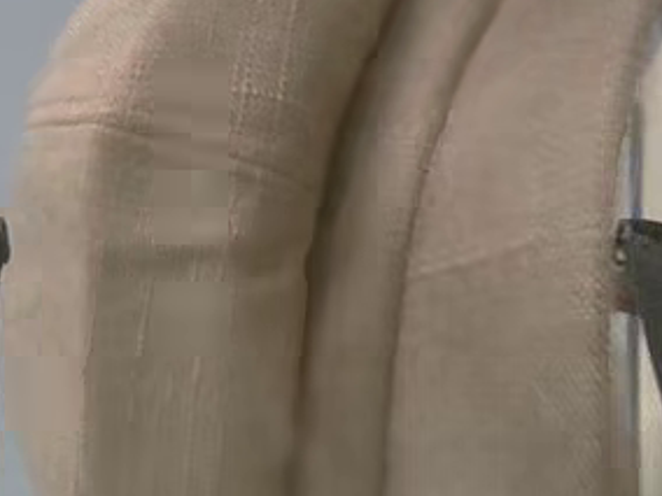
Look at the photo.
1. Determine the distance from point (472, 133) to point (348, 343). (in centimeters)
About 4.0cm, straight-line.
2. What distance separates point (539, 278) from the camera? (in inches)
Somewhere near 4.9in.
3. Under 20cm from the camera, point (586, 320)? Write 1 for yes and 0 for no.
1
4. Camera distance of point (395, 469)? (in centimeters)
Roughly 15.3cm.
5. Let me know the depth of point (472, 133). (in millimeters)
150mm, roughly.
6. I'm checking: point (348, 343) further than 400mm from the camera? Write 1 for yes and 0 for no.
0
